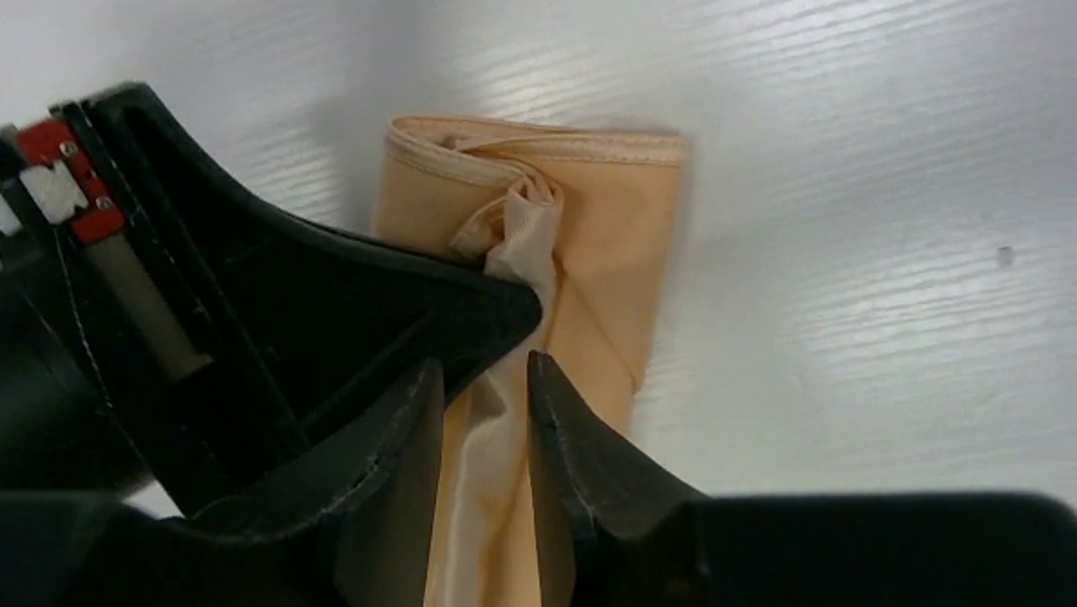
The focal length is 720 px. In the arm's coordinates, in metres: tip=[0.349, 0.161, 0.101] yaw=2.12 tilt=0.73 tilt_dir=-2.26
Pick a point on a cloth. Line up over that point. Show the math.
Cloth: pixel (567, 211)
Spot straight below the gripper: (560, 297)
Error right in the picture ≈ 0.005 m
Error up in the picture ≈ 0.027 m
Picture right, in the arm's axes = (cos(yaw), sin(yaw)) = (cos(2.12), sin(2.12)) = (-0.522, 0.853)
Picture up, in the arm's axes = (-sin(yaw), cos(yaw)) = (-0.853, -0.522)
Move = error right × picture right + error up × picture up = 0.005 × (-0.522, 0.853) + 0.027 × (-0.853, -0.522) = (-0.026, -0.010) m
New position = tip + move = (0.349, 0.161) + (-0.026, -0.010) = (0.323, 0.151) m
Distance to move = √((-0.026)² + (-0.010)²) = 0.028 m
Lined up before moving (within 0.02 m)? 0.028 ≥ 0.02, so no
